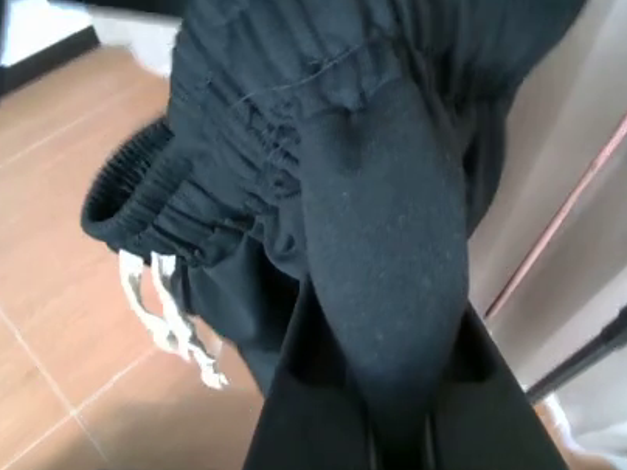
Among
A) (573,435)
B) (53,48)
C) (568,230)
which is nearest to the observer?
(568,230)

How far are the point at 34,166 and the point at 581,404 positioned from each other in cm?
166.7

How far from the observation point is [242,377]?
1.26m

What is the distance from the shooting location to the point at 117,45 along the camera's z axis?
191.6cm

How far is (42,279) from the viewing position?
139.3 cm

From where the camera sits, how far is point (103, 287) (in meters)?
1.39

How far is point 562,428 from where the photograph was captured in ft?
3.84

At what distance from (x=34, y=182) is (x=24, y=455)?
808 millimetres

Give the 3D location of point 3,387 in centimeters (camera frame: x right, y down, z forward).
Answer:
(-75.5, 37.2, 123.6)

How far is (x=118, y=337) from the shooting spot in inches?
51.86

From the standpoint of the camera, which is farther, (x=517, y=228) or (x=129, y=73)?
(x=129, y=73)

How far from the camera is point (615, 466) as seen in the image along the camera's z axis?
1127 millimetres

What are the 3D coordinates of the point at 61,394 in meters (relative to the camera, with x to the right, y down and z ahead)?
(-0.616, 0.392, 1.235)

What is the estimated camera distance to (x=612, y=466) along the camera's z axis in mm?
1129

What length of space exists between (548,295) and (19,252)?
4.511 feet

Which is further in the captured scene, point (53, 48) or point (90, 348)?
point (53, 48)

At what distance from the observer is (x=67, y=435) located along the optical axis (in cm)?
118.8

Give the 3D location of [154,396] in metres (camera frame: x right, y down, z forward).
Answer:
(-0.391, 0.399, 1.241)

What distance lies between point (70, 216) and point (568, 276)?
4.382 feet

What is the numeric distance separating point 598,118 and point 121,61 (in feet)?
5.61

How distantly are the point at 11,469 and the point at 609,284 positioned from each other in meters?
1.29

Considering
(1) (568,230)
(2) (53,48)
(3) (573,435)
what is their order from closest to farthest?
1. (1) (568,230)
2. (3) (573,435)
3. (2) (53,48)
